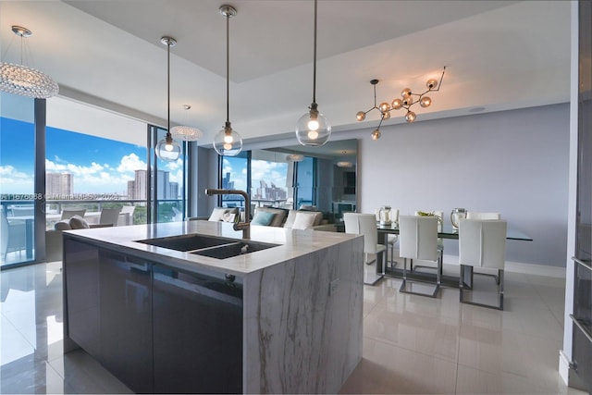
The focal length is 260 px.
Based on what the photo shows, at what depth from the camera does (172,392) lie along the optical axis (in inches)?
50.3

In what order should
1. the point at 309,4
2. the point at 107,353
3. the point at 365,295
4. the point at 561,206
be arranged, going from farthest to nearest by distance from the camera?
the point at 561,206 > the point at 365,295 > the point at 309,4 > the point at 107,353

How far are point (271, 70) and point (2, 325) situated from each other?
3507 mm

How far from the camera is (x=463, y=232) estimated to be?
2965mm

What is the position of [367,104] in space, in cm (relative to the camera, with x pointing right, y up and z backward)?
(129, 168, -471)

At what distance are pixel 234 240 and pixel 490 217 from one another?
3.73m

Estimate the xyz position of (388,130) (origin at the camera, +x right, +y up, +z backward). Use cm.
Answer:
(183, 131, -514)

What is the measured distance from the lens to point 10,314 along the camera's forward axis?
8.41 ft

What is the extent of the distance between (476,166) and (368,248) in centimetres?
248

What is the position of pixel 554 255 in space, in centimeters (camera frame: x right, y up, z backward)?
(382, -86, -386)

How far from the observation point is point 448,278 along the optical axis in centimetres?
365

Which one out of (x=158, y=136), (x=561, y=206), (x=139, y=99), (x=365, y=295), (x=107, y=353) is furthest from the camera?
(x=158, y=136)

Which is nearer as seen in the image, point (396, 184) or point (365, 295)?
point (365, 295)

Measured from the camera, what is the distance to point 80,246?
6.09ft

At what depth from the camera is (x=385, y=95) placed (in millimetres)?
4371

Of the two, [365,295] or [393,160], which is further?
[393,160]

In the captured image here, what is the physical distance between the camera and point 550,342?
214 centimetres

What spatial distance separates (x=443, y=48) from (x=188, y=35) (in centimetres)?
273

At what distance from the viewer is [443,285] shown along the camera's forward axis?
3.42 m

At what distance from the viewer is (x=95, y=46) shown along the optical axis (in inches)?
121

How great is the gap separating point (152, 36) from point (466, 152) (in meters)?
4.73

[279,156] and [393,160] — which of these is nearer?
[393,160]

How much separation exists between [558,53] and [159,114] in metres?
6.73
